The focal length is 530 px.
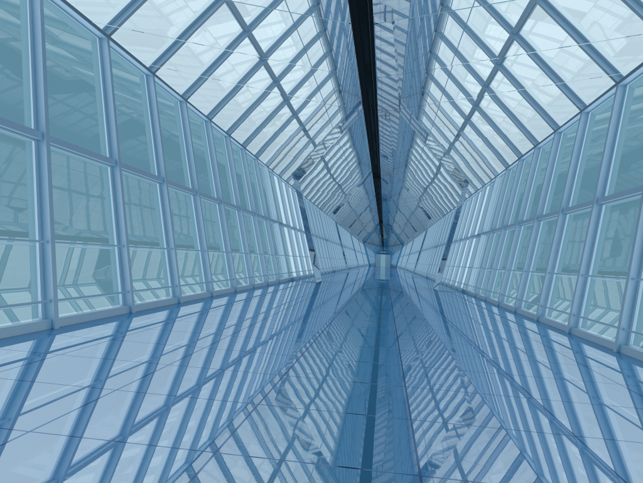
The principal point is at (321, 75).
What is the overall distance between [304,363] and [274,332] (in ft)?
6.70

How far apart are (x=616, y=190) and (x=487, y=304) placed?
1681 centimetres

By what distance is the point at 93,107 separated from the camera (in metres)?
38.4

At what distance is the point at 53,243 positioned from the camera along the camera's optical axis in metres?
6.43

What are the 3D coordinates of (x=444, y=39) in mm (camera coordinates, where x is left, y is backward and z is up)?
(-1614, -6956, 466)

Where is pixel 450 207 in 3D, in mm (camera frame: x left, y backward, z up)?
(-8111, -33417, -8302)

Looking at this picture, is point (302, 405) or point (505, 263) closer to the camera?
point (302, 405)

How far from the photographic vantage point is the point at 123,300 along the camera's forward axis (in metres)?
8.00

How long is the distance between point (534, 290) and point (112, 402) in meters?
24.6

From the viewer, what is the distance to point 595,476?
2.67 meters

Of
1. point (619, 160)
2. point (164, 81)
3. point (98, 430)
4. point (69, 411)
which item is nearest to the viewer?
point (98, 430)

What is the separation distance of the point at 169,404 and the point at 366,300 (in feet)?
35.6

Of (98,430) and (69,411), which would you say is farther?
(69,411)

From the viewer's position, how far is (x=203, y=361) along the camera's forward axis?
480 centimetres

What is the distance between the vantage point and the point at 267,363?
193 inches

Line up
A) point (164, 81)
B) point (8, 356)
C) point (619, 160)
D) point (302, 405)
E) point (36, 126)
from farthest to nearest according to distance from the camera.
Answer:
1. point (619, 160)
2. point (164, 81)
3. point (36, 126)
4. point (8, 356)
5. point (302, 405)

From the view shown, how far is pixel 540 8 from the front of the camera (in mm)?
6420

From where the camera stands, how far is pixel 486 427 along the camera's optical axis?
132 inches

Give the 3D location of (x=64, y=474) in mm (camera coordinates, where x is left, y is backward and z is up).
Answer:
(1114, -2303, -1726)

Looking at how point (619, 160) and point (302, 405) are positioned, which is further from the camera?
point (619, 160)

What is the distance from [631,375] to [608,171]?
4.93 m

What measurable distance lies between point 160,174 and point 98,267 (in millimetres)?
24560

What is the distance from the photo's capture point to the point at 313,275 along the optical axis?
2155cm
